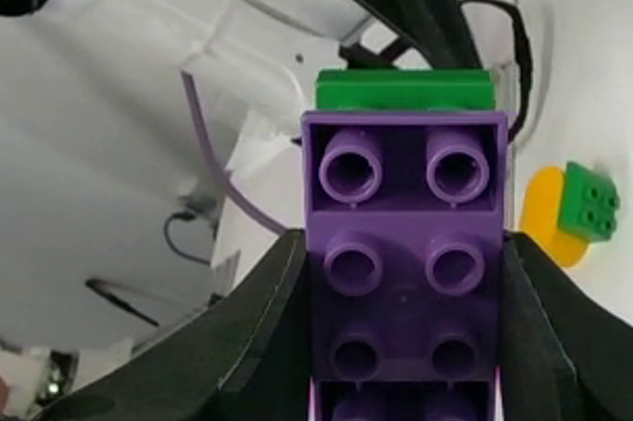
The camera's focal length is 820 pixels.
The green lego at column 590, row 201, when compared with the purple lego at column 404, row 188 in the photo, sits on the right.
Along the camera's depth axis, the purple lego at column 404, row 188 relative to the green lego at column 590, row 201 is closer.
